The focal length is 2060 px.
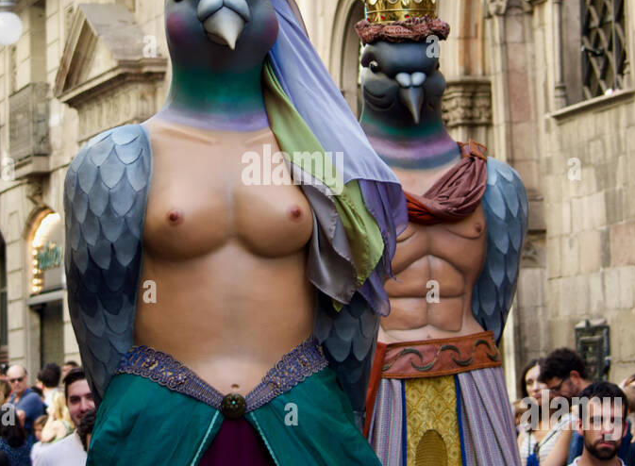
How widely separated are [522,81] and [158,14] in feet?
30.4

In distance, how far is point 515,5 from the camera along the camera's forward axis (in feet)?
53.1

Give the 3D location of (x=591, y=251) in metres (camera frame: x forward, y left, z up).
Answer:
(15.25, -2.02, -0.14)

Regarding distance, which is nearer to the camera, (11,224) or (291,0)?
(291,0)

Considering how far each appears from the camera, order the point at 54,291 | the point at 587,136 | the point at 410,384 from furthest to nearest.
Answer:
the point at 54,291 > the point at 587,136 > the point at 410,384

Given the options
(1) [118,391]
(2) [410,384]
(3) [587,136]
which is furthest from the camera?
(3) [587,136]

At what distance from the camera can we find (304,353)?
561 centimetres

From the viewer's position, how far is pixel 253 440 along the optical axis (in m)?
5.43

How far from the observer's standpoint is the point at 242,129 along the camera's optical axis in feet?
18.6

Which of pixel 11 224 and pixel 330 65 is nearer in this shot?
pixel 330 65

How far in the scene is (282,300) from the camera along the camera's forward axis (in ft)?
18.3

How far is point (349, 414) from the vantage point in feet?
18.8

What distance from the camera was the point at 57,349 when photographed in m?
28.6

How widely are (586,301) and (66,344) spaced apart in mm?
13157

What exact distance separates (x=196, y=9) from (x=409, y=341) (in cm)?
226

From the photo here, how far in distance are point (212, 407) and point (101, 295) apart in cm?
43

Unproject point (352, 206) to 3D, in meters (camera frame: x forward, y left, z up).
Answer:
(5.65, -0.10, 0.07)

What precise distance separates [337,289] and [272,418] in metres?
0.42

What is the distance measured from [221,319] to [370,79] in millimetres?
2405

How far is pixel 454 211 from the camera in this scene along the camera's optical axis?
751 centimetres

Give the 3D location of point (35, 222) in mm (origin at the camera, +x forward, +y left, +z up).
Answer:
(29110, 3990, 153)

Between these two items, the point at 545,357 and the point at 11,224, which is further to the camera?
the point at 11,224

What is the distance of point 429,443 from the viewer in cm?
754
